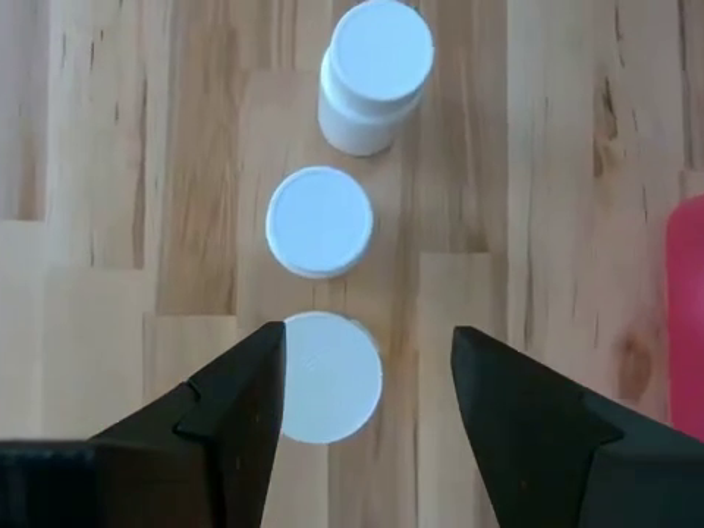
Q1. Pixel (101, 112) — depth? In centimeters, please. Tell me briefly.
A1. The distance from the camera to pixel (101, 112) is 22.2 centimeters.

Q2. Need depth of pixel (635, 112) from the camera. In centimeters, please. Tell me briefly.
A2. Pixel (635, 112) appears at a camera distance of 24.5 centimeters.

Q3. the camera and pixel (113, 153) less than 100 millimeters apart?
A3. no

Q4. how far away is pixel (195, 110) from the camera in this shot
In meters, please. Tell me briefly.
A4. The camera sees pixel (195, 110) at a depth of 0.226 meters.

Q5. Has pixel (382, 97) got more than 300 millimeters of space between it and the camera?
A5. no

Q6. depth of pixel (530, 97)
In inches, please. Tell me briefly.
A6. From the viewpoint of this photo, pixel (530, 97) is 9.5 inches away.

